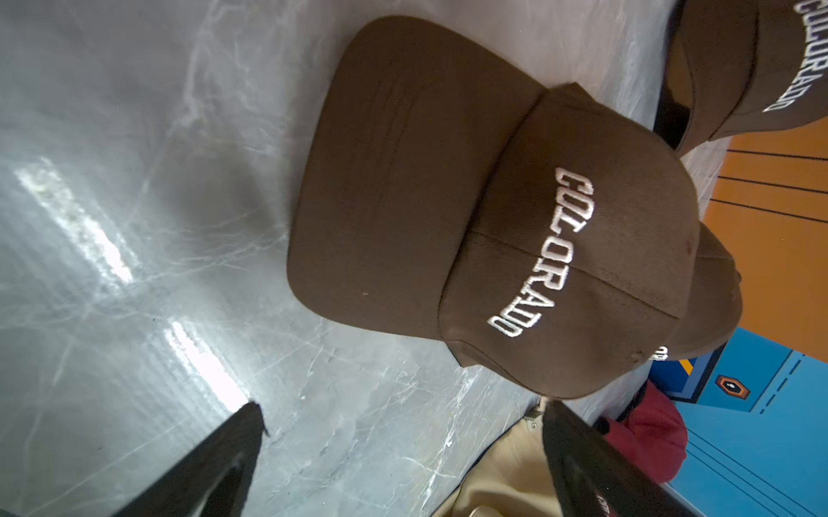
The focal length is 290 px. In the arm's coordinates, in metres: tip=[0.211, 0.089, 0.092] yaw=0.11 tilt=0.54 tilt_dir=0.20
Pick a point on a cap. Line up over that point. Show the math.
Cap: pixel (496, 223)
Going straight down, the gripper lands at: (337, 308)
Error right in the picture ≈ 0.067 m
Error up in the picture ≈ 0.043 m
Picture right, in the arm's axes = (cos(yaw), sin(yaw)) = (cos(0.11), sin(0.11)) = (0.994, 0.110)
Picture up, in the arm's axes = (-sin(yaw), cos(yaw)) = (-0.110, 0.994)
Move = error right × picture right + error up × picture up = 0.067 × (0.994, 0.110) + 0.043 × (-0.110, 0.994) = (0.062, 0.050) m
Target = tip + move = (0.211, 0.089) + (0.062, 0.050) = (0.273, 0.139) m
Distance to move = √(0.062² + 0.050²) = 0.080 m
Already lined up (within 0.02 m)? 0.080 ≥ 0.02, so no
